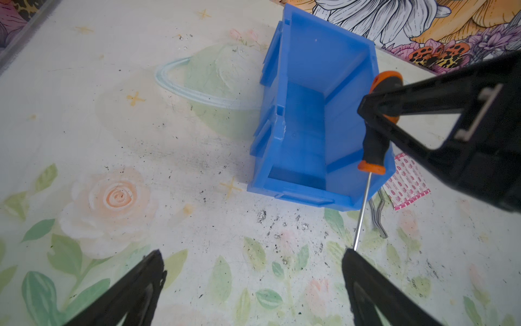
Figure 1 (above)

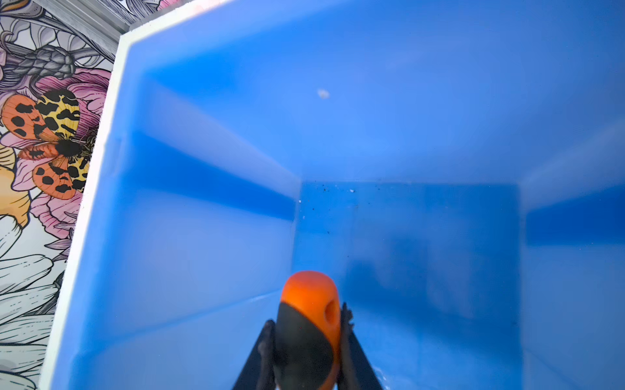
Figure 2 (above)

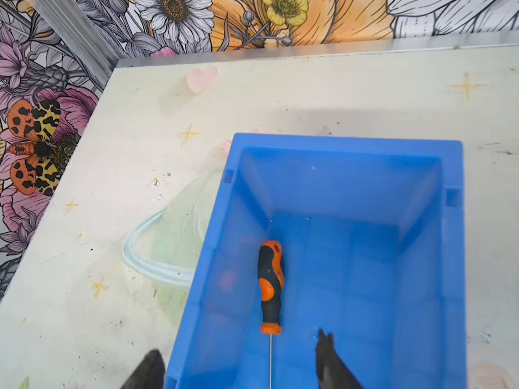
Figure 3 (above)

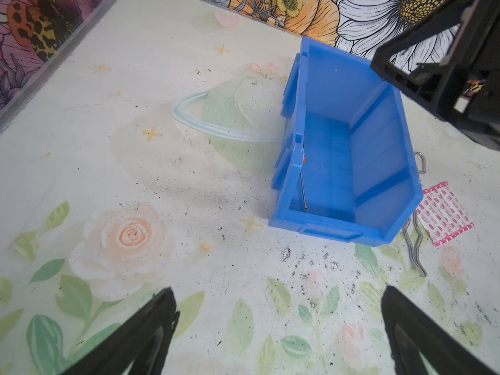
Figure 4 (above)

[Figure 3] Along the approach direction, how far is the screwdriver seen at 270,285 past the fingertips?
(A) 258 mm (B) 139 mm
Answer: (B)
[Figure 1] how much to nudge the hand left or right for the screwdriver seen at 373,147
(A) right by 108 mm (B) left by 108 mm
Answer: (A)
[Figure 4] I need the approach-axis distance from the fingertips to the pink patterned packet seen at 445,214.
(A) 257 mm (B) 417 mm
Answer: (A)
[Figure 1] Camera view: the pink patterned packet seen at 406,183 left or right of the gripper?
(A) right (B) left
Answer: (A)
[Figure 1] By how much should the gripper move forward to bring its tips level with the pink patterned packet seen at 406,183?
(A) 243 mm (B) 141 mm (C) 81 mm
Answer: (A)
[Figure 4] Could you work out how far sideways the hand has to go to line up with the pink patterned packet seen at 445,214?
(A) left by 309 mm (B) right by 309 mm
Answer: (B)
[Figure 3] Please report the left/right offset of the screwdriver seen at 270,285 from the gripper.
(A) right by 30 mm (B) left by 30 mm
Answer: (A)
